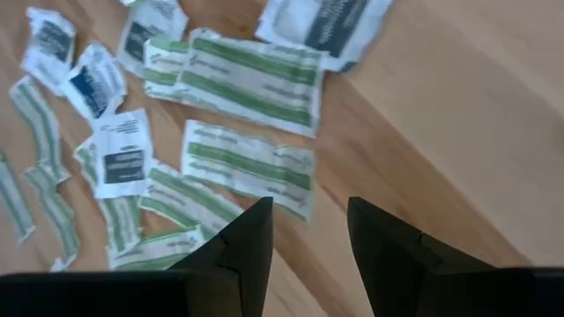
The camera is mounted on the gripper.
> Assuming the axes x forward, y right, z down, what is the location of the green-striped strip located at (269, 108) in cm relative to the camera?
[14.5, -0.9, -2.5]
> Where in 3D space is the green-white strip sachet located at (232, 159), relative to the camera? Use the camera axes x forward, y right, z down and give the answer in cm.
[15.9, -3.1, 0.1]
